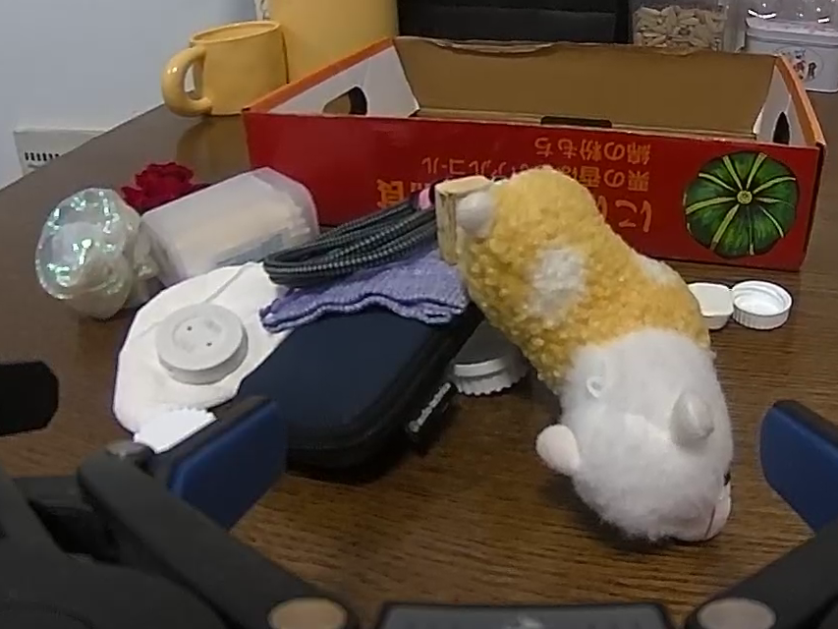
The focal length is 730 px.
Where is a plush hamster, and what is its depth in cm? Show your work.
Position in the image: (601, 318)
Edge pixels: (546, 383), (700, 316)
Size in pixels = √((700 − 546)² + (383 − 316)²) = 168 px
Physical size ≈ 5.8 cm
Distance from the camera = focal length × physical size / size in pixels = 730 × 5.8 / 168 = 25.2 cm
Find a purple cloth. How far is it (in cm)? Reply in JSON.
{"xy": [421, 287], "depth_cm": 26.5}
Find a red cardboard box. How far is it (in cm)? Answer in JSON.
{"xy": [699, 149], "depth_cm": 36.1}
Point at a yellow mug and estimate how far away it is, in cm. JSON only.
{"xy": [236, 61], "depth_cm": 64.5}
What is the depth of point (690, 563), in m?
0.207
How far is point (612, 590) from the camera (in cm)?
20.0
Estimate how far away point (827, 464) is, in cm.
10.5
